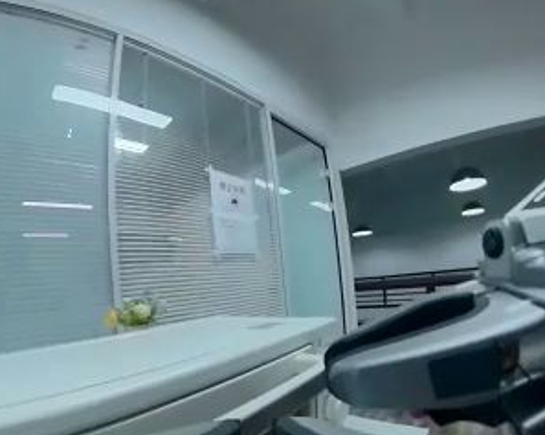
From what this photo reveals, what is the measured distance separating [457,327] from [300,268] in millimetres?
1949

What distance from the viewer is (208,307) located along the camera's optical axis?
126.6 cm

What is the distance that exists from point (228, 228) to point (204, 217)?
0.536 ft

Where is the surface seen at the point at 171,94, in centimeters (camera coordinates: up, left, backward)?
(67.6, 52.2, -142.0)

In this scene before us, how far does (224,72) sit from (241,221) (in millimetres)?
1025

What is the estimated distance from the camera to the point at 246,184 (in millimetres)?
1700

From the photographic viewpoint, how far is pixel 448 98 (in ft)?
7.16

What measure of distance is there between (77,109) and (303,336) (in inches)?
49.81

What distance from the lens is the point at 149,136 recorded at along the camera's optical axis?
1255 mm

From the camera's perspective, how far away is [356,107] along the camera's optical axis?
274.4 cm

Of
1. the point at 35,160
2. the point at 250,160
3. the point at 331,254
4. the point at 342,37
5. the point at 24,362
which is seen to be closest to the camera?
the point at 24,362

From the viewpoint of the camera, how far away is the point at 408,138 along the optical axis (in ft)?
7.76

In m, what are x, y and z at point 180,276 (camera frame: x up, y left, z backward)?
(-0.261, 0.418, -1.200)

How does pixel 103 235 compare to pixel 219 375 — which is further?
pixel 103 235

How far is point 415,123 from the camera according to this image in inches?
92.20

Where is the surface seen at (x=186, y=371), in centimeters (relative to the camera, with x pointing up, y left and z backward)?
(-11.0, 6.2, -17.2)

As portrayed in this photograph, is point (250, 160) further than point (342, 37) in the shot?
No

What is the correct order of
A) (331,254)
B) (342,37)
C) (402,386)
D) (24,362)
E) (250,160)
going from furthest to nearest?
(342,37) → (331,254) → (250,160) → (24,362) → (402,386)

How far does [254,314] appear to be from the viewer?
4.899 ft

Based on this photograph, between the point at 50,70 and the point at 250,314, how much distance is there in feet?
5.05

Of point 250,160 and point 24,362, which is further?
point 250,160

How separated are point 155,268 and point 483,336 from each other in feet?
3.90

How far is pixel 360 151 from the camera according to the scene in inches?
104.44
